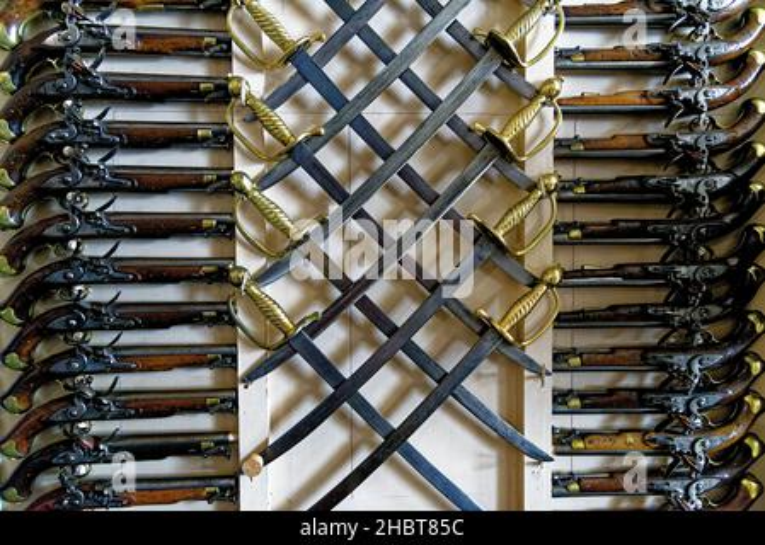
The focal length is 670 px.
<question>How far away from the viewer does the antique pistol at pixel x=138, y=494 sit?</question>
<answer>about 1.28 m</answer>
<question>How far away from the viewer does the sword at pixel x=385, y=349 sit?</question>
<answer>about 1.26 m</answer>
<question>How far away from the viewer does the surface at x=617, y=79 sit?</question>
<answer>about 1.33 m</answer>
<question>How far away from the viewer does the surface at x=753, y=212 sit?</question>
<answer>about 1.30 m</answer>
